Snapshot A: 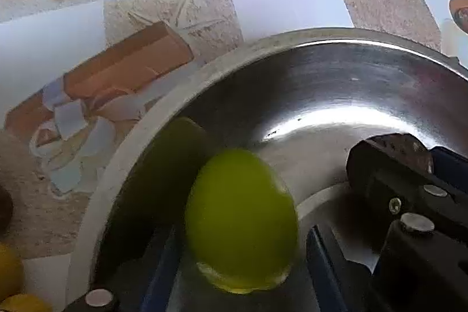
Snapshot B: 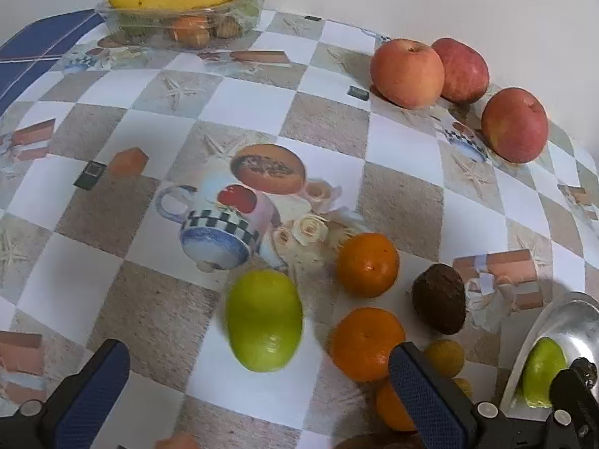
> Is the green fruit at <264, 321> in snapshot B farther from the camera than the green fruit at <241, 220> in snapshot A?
yep
